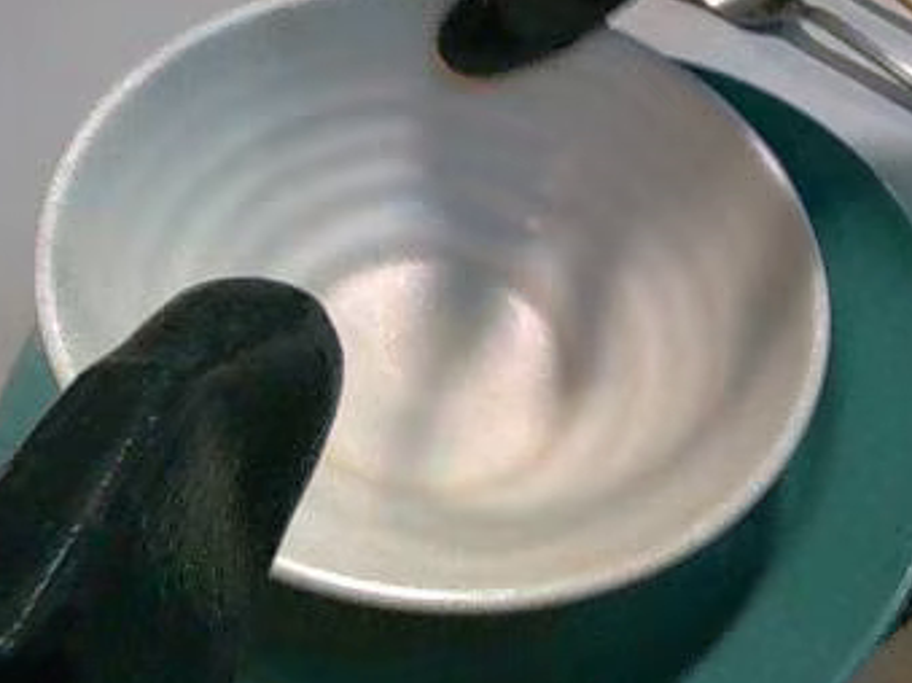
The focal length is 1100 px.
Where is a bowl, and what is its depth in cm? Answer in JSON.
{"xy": [560, 256], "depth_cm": 27.9}
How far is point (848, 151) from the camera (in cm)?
26.6
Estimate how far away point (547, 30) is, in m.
0.256
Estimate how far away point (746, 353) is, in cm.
24.0
